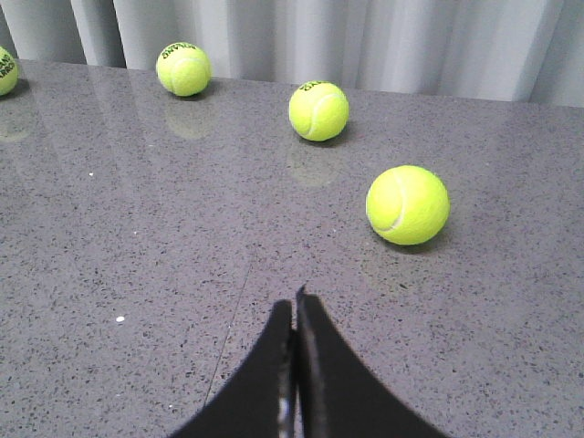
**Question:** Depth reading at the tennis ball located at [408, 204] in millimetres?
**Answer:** About 353 mm

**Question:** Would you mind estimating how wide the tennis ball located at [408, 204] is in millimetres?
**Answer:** About 66 mm

